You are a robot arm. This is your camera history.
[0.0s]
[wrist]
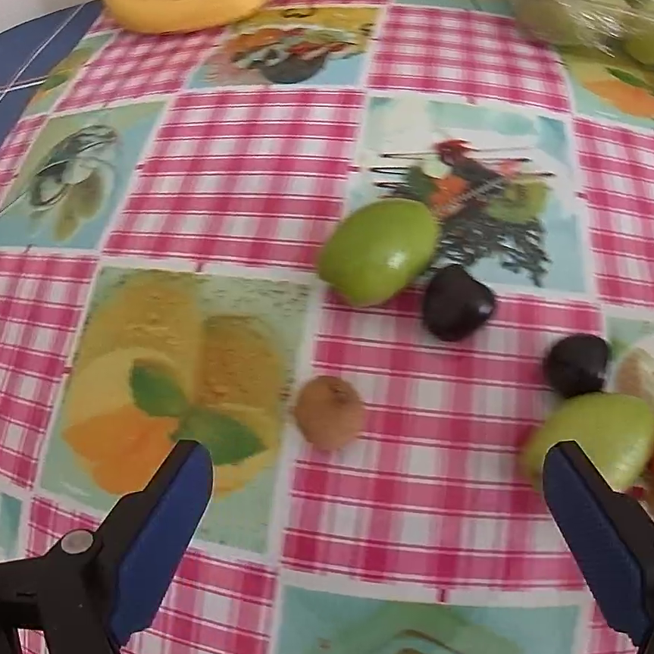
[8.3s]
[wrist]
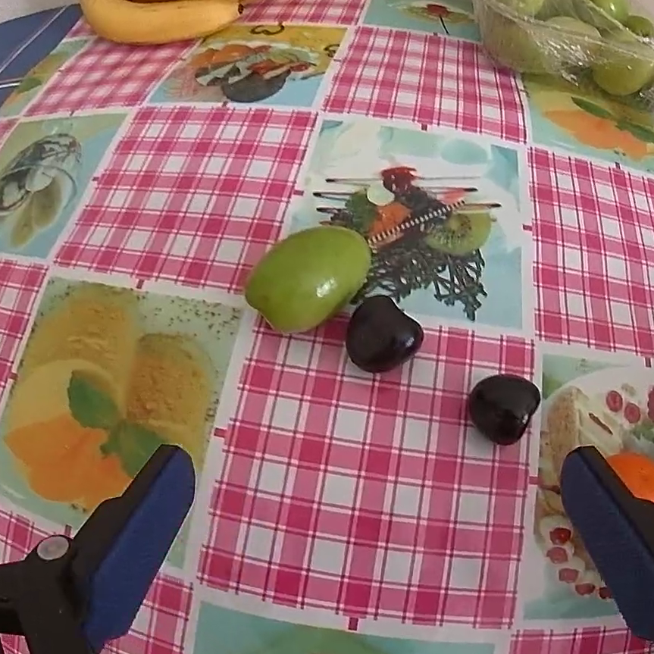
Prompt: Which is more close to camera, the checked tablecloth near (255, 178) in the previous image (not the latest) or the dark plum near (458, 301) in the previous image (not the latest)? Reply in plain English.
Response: Looking at the checked tablecloth near (255, 178) in the previous image (not the latest) and the dark plum near (458, 301) in the previous image (not the latest), what sits nearer the lens is the dark plum.

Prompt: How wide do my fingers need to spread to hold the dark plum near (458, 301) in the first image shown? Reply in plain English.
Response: The estimated width of the dark plum near (458, 301) in the first image shown is 0.03 m.

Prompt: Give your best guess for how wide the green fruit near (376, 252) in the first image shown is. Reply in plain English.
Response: The green fruit near (376, 252) in the first image shown is approximately 0.04 m in width.

